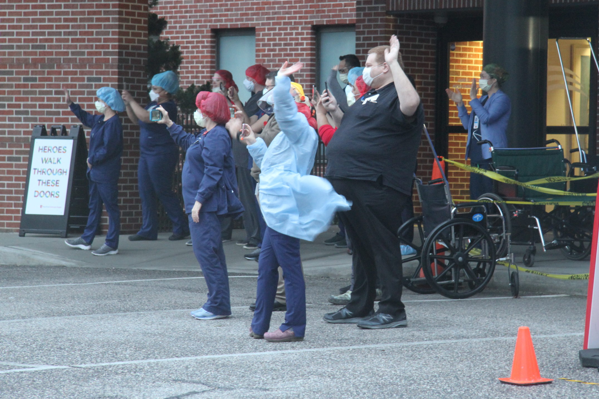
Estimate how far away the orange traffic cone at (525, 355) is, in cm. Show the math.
Edges: (525, 326), (525, 385)
True size ≈ 32.4 cm
Size in the image = 385 − 326 = 59 px
Focal length ≈ 1920 px
Distance = focal length × true size ÷ size in the image = 1920 × 32.4 ÷ 59 = 1054.4 cm
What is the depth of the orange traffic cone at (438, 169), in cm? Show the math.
Edges: (437, 157), (437, 178)
True size ≈ 20.4 cm
Size in the image = 178 − 157 = 21 px
Distance = focal length × true size ÷ size in the image = 1920 × 20.4 ÷ 21 = 1865.1 cm
